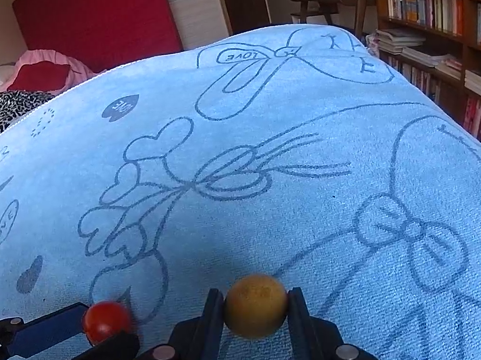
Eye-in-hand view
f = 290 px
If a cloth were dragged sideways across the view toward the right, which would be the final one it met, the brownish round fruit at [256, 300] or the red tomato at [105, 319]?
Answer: The brownish round fruit
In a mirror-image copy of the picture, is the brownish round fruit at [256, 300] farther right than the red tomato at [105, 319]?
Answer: No
